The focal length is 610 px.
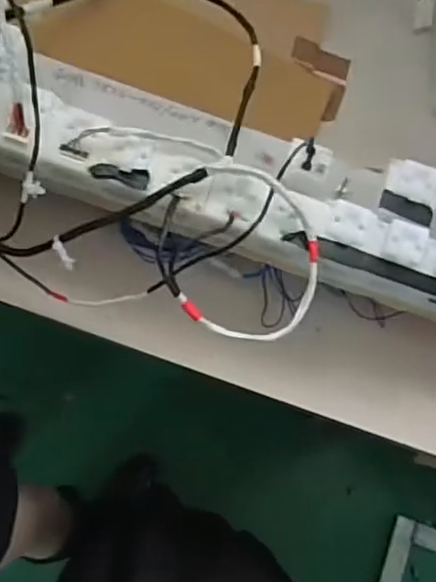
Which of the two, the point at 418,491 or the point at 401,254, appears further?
the point at 418,491

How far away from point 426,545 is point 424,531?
0.047 m

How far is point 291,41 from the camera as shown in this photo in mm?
683

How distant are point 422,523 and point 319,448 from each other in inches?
12.69

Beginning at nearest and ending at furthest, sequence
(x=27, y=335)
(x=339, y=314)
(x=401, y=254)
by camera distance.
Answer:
(x=401, y=254) < (x=339, y=314) < (x=27, y=335)

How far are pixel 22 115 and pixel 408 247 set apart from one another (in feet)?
1.039

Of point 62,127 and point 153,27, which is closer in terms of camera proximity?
point 62,127

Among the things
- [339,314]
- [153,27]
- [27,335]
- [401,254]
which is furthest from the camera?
[27,335]

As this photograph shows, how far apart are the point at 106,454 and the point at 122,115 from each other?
42.41 inches

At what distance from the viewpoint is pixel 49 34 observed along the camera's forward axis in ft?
2.202

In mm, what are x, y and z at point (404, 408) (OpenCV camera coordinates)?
(187, 119, 611)

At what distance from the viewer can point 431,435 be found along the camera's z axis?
599 millimetres

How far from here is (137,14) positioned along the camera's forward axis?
2.300 feet

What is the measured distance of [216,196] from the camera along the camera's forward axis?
50.0 centimetres

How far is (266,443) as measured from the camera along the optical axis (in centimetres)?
146.5

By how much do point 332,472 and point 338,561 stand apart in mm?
208

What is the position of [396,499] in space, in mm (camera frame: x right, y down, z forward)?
(448, 527, 1507)

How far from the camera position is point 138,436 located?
4.816 ft

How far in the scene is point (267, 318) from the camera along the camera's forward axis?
59.0 cm

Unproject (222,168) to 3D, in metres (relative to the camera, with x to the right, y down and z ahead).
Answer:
(0.003, -0.093, 0.485)

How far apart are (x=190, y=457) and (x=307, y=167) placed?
1076 mm

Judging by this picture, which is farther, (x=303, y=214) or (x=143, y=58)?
(x=143, y=58)

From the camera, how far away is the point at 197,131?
55.2 centimetres
